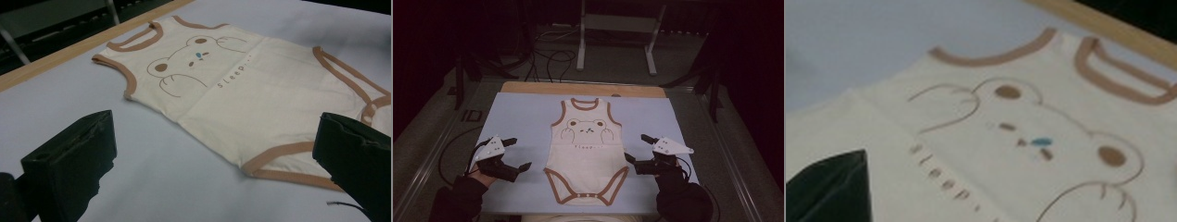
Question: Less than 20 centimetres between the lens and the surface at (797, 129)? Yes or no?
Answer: No.

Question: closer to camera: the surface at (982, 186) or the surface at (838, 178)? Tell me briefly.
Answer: The closer one is the surface at (838, 178).

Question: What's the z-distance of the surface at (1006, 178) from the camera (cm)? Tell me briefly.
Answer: I'd say 30.1 centimetres.

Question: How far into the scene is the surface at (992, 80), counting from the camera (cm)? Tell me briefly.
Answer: 40.8 centimetres.

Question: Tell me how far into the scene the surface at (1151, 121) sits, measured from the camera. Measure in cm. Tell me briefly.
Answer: About 36.2 centimetres.

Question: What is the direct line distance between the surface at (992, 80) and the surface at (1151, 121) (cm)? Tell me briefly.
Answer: Roughly 14.3 centimetres.

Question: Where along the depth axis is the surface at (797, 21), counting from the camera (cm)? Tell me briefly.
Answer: Approximately 49.6 centimetres.

